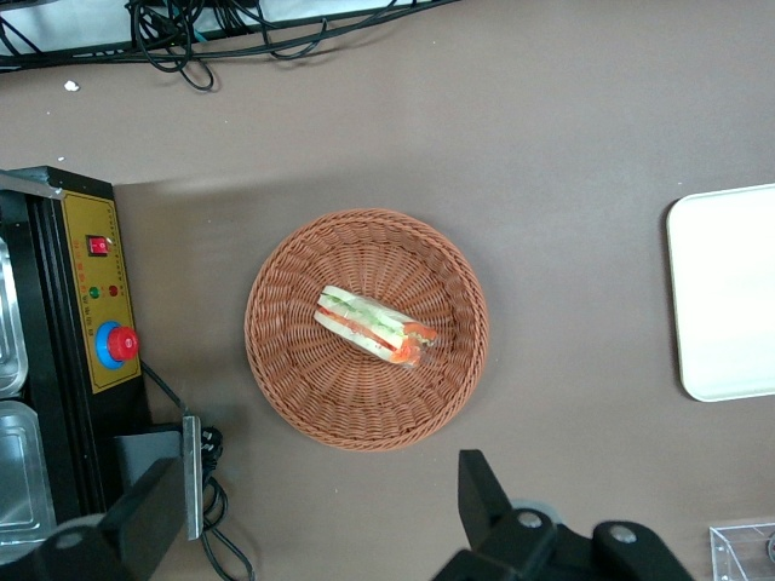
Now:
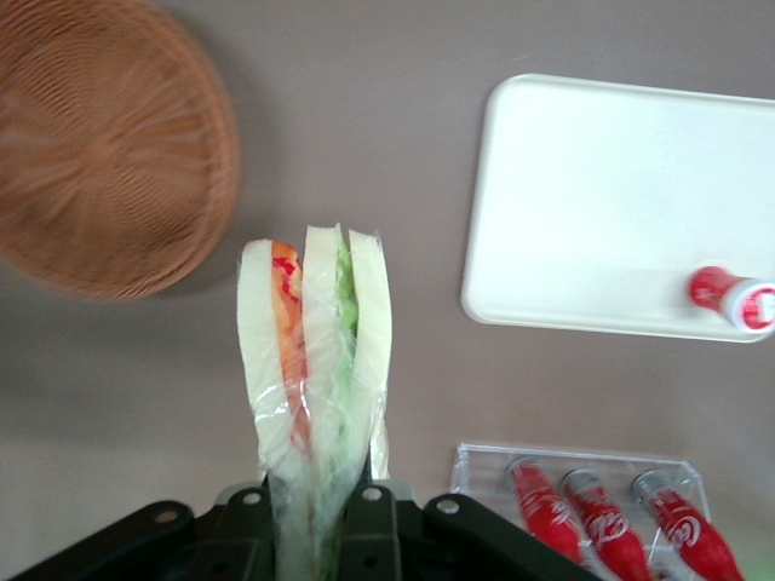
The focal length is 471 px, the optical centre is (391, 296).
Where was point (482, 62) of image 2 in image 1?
[651, 194]
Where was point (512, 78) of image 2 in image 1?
[679, 200]
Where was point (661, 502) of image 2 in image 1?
out of view
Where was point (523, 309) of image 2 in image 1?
[738, 383]
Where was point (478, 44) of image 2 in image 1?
[645, 182]
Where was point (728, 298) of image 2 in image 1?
out of view
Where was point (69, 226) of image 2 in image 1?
[343, 392]
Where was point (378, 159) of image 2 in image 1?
[583, 285]
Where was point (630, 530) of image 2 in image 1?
out of view
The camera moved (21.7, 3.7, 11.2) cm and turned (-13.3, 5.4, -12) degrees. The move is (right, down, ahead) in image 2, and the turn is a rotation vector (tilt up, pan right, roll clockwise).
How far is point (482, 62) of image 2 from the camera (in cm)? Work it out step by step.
Same point in image 1: (651, 194)
Lens distortion: small
Corrected for the turn = (651, 194) rotated by (13.3, -5.4, 12) degrees = (637, 135)
Parallax in x = 637 − 482 = 155 px
Pixels from centre = 637 − 391 = 246 px
Depth = (focal length × move right − pixels from centre × move ahead) / parallax = (471 × 21.7 − 246 × 11.2) / 155 = (10220.7 − 2755.2) / 155 = 7465.5 / 155 = 48.2 cm
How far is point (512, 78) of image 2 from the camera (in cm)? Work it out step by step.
Same point in image 1: (679, 200)
Lens distortion: small
Corrected for the turn = (679, 200) rotated by (13.3, -5.4, 12) degrees = (661, 148)
Parallax in x = 661 − 512 = 149 px
Pixels from centre = 661 − 391 = 270 px
Depth = (focal length × move right − pixels from centre × move ahead) / parallax = (471 × 21.7 − 270 × 11.2) / 149 = (10220.7 − 3024) / 149 = 7196.7 / 149 = 48.3 cm
